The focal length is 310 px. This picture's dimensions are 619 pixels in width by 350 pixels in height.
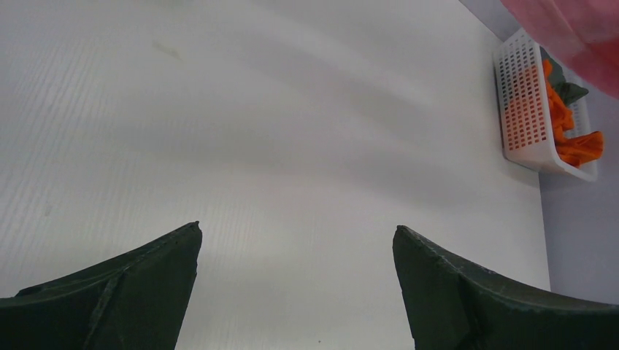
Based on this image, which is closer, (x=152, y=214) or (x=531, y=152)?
(x=152, y=214)

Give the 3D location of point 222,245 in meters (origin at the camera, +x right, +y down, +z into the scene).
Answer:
(-0.089, 0.065, 0.303)

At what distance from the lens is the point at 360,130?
1.438 feet

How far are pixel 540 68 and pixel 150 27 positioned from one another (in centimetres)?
69.9

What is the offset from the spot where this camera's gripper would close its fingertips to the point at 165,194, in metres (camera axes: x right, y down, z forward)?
(-0.127, -0.009, 0.133)

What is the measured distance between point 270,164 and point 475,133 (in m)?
0.471

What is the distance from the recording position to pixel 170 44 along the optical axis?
308 millimetres

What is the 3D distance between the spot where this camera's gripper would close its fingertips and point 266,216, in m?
0.192

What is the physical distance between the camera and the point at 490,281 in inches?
3.20

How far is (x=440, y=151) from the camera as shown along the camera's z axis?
1.782 ft

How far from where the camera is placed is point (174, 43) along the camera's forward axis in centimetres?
31.0

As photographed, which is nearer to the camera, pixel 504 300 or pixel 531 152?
pixel 504 300

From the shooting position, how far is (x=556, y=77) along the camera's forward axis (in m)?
0.755

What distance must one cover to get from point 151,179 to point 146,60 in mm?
114

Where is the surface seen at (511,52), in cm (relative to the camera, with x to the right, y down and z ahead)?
(44.3, -28.1, 69.8)

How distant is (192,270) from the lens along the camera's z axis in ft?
0.439

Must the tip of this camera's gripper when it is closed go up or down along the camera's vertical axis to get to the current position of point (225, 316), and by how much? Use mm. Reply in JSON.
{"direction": "down", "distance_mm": 106}

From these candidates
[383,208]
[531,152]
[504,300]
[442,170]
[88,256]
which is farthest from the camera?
[531,152]

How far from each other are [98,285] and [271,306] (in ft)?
0.877

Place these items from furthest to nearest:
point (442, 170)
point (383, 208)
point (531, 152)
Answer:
point (531, 152) > point (442, 170) > point (383, 208)

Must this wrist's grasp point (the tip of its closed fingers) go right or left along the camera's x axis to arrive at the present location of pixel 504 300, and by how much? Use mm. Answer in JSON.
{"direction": "right", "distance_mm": 47}

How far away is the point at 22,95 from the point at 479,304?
1.057 feet

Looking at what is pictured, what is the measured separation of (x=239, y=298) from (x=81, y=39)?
0.270 m

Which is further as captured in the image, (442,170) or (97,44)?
(442,170)

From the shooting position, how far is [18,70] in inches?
9.36

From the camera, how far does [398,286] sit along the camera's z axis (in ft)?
1.409

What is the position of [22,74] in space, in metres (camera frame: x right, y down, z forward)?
(-0.225, -0.079, 0.239)
